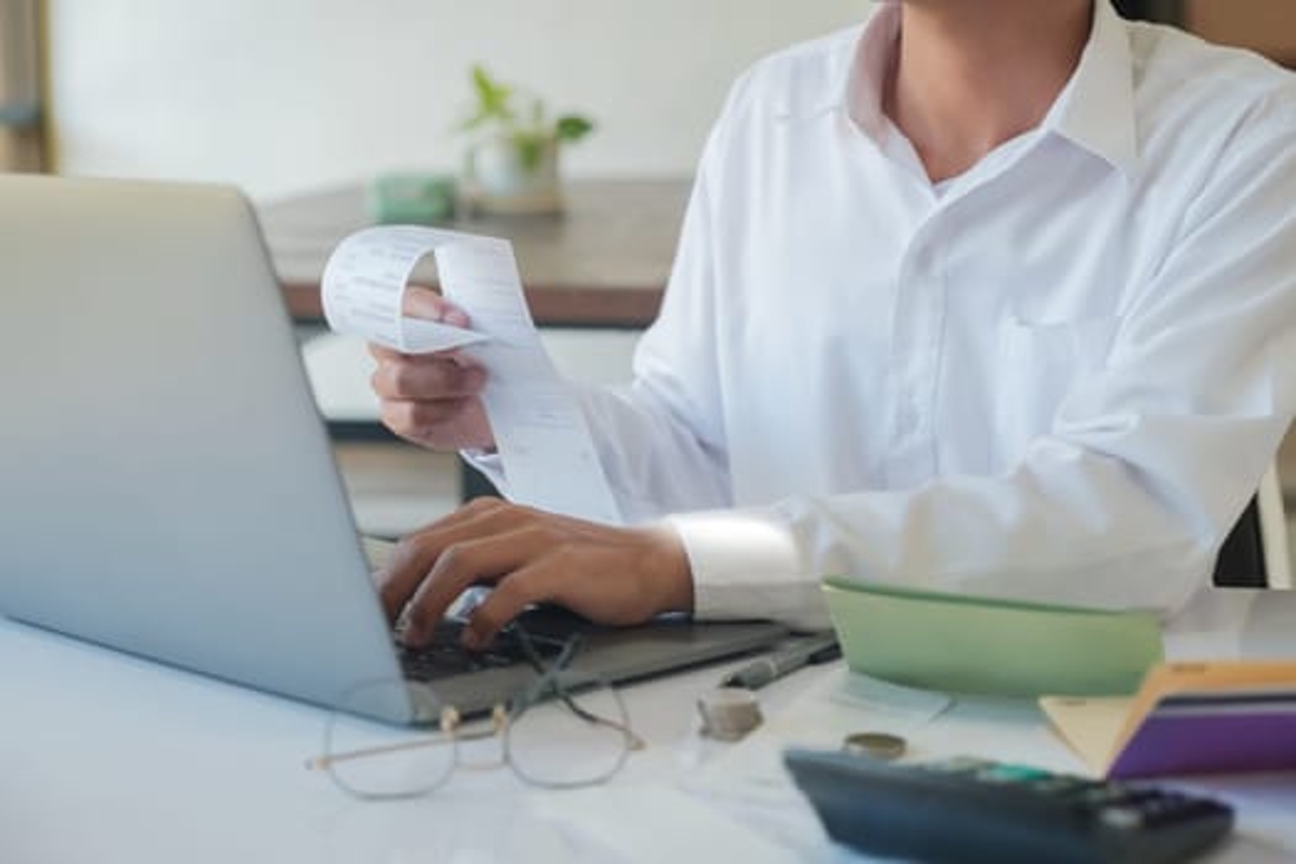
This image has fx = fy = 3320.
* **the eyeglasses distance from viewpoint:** 1.52 meters
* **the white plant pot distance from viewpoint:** 3.47 meters
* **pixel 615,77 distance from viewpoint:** 4.58 meters
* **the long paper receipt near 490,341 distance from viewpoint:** 1.70 meters
